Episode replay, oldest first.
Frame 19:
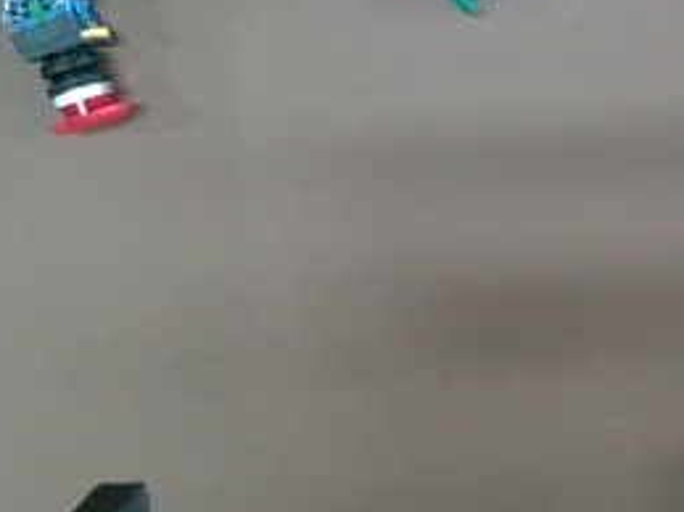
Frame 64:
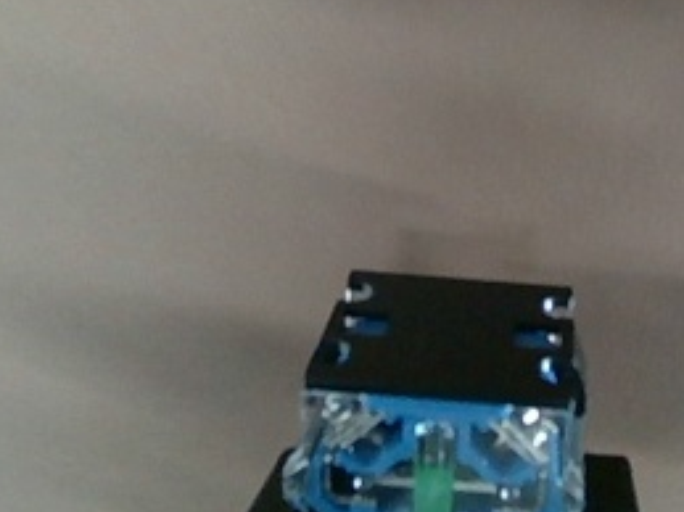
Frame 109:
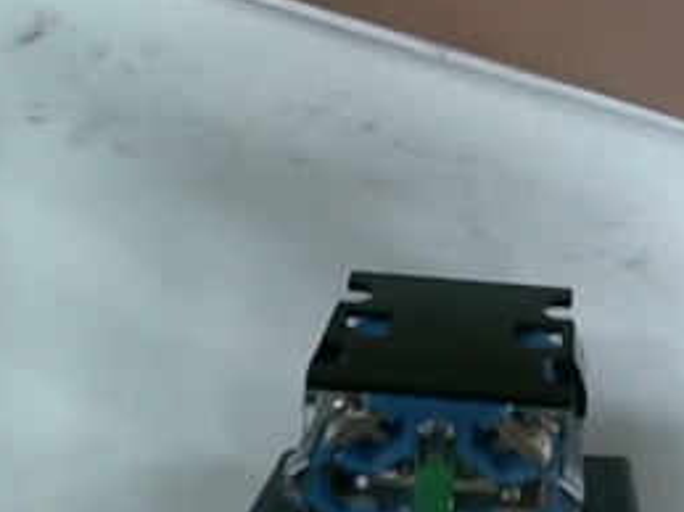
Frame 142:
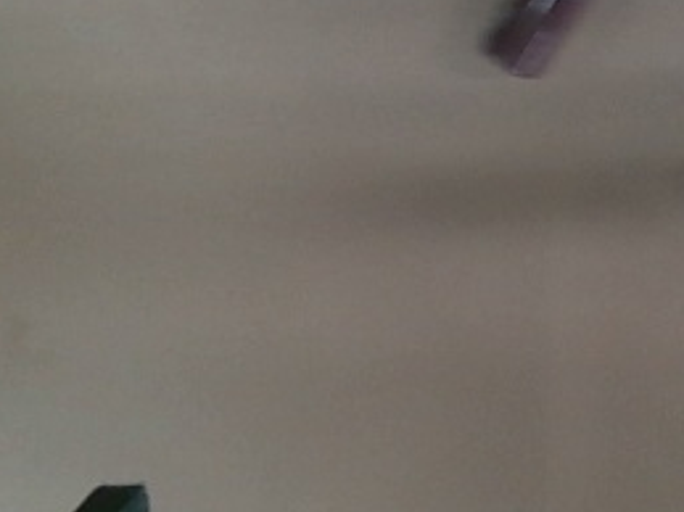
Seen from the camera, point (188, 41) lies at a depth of 0.507 m.
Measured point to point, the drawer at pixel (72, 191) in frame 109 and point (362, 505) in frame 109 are 0.113 m apart.
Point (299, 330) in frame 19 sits 0.557 m from the camera.
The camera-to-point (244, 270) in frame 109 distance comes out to 0.216 m.
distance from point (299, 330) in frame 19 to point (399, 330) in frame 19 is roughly 0.053 m
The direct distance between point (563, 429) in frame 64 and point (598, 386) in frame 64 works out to 0.047 m.
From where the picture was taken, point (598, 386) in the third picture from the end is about 0.173 m away.
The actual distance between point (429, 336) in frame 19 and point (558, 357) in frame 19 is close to 0.069 m.
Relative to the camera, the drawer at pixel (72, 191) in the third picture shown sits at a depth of 0.221 m.
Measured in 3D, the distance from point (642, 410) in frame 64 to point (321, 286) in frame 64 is 0.059 m.
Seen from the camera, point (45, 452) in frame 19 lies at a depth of 0.603 m.
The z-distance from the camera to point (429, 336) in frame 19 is 0.545 m.
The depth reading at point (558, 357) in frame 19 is 0.535 m.
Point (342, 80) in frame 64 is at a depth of 0.157 m.
